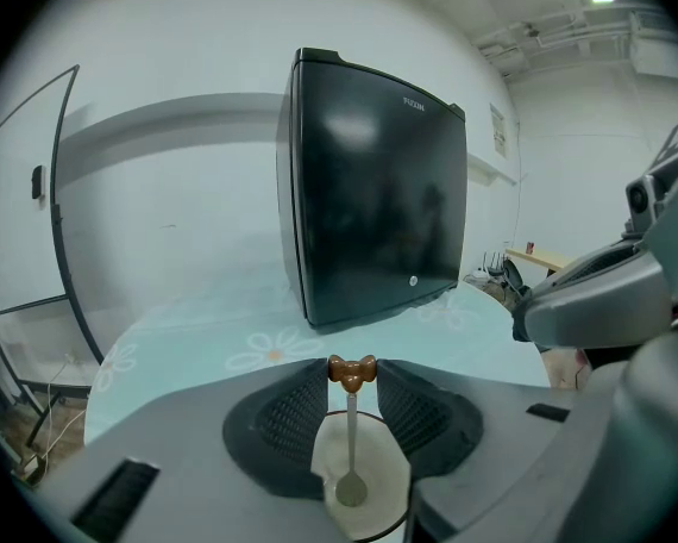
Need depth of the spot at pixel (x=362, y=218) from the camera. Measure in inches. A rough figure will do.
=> 10in.
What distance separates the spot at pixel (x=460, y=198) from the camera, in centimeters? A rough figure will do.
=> 34cm.
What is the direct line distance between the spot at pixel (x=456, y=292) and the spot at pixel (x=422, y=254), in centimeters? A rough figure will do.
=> 19cm.
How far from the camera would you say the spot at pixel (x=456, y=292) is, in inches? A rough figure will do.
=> 17in.
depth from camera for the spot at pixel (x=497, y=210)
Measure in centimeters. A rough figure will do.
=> 156cm.
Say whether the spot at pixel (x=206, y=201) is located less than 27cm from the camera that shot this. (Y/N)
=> N.
